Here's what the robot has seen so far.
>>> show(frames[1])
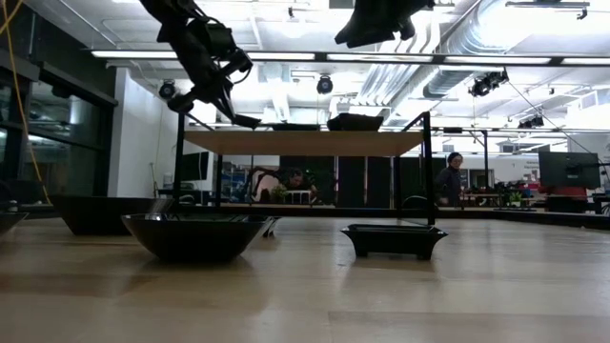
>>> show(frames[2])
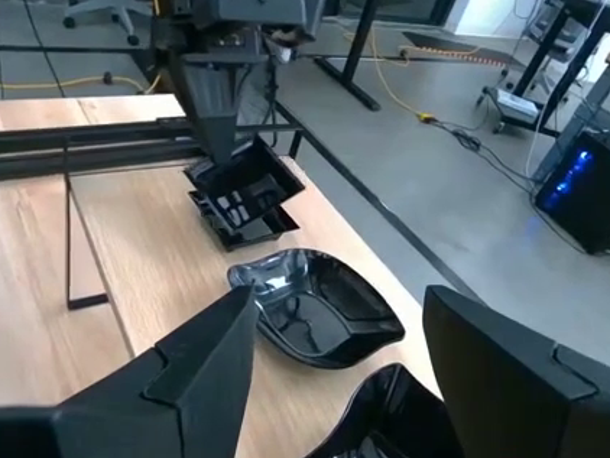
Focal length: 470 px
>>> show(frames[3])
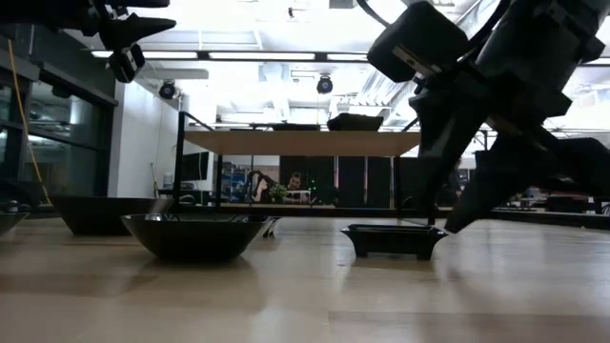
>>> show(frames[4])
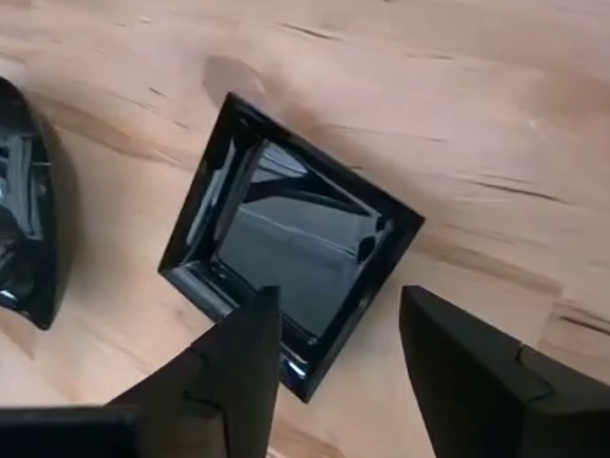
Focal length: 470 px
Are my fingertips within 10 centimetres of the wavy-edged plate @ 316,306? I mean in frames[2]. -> no
